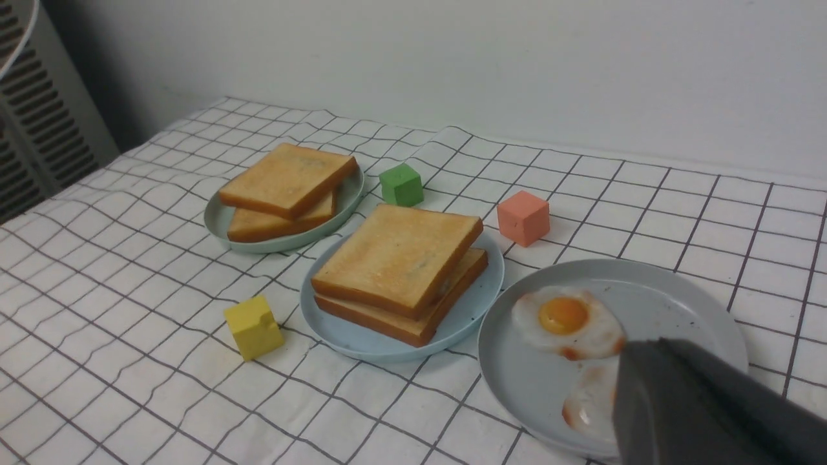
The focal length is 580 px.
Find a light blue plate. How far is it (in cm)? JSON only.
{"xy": [357, 341], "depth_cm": 50.4}
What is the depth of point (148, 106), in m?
1.18
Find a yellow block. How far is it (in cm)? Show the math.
Pixel: (251, 321)
Edge pixels: (242, 302), (265, 353)
Apparent size = √((265 − 242)² + (353 − 302)²) = 56 px
Actual size ≈ 4.9 cm
Depth = focal length × actual size ÷ apparent size = 580 × 4.9 ÷ 56 = 50.8 cm
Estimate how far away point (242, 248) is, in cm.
63.2
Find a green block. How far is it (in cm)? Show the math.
Pixel: (400, 179)
Edge pixels: (381, 189), (421, 182)
Apparent size = √((421 − 381)² + (189 − 182)²) = 41 px
Actual size ≈ 4.4 cm
Depth = focal length × actual size ÷ apparent size = 580 × 4.4 ÷ 41 = 62.2 cm
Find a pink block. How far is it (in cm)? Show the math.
Pixel: (524, 220)
Edge pixels: (501, 233), (547, 202)
Apparent size = √((547 − 501)² + (233 − 202)²) = 55 px
Actual size ≈ 5.5 cm
Depth = focal length × actual size ÷ apparent size = 580 × 5.5 ÷ 55 = 58.0 cm
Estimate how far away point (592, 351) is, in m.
0.44
